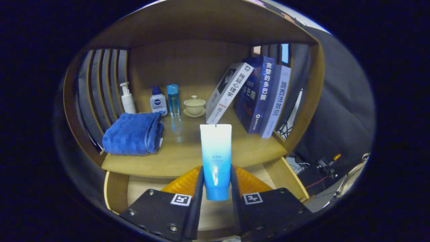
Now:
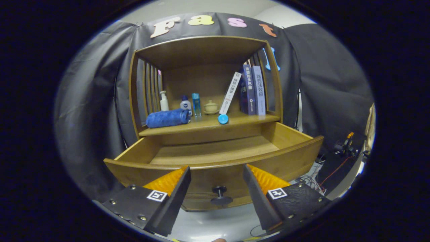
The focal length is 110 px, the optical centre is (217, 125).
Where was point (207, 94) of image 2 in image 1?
[190, 83]
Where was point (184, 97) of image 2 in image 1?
[155, 90]
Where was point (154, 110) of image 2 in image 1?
[114, 117]
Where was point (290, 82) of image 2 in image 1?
[297, 80]
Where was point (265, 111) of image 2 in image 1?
[271, 133]
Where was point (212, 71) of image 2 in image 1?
[204, 49]
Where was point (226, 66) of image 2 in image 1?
[227, 45]
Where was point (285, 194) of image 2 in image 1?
on the gripper
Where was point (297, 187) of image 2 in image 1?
on the gripper
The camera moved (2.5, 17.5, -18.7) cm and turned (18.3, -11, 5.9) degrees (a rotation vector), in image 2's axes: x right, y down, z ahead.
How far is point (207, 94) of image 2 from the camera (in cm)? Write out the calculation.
Match in image 1: (190, 83)
Lens distortion: too large to triangulate
Depth by eye ≈ 66.9 cm
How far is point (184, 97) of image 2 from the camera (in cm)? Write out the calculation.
Match in image 1: (155, 90)
Lens distortion: too large to triangulate
Depth by eye ≈ 59.3 cm
